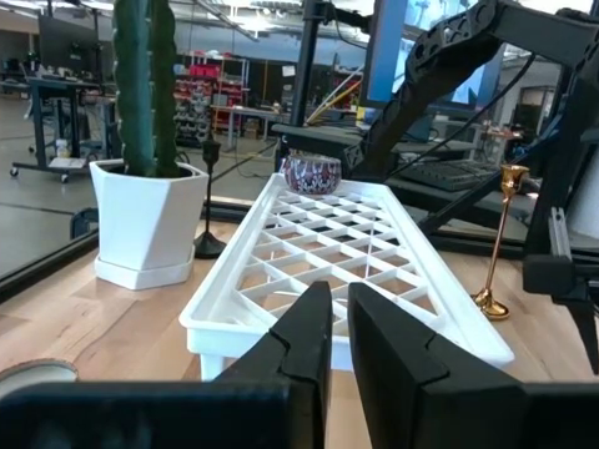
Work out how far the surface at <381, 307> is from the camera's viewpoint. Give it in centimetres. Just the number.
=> 8.7
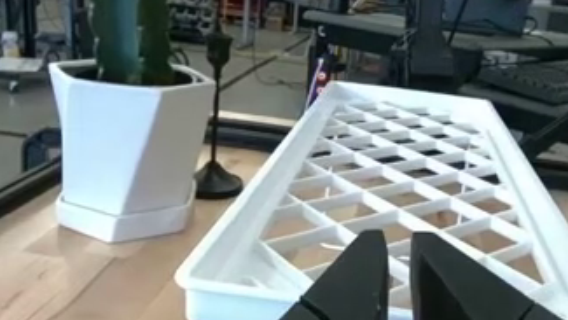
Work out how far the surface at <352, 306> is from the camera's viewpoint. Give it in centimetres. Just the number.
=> 7.3
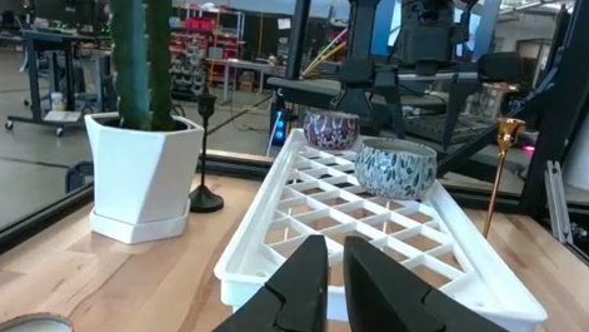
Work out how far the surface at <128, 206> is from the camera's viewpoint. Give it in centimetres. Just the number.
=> 48.3
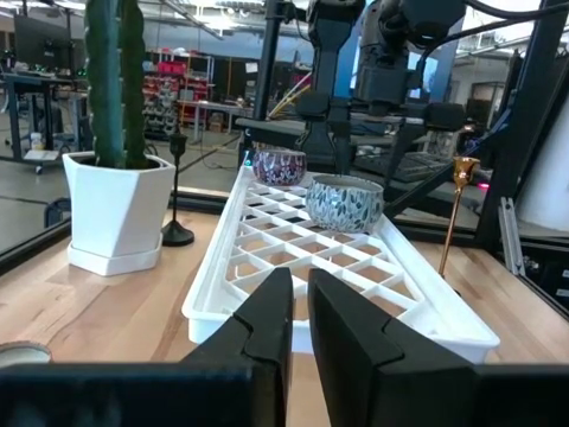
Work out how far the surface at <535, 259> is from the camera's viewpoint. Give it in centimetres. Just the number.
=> 75.5
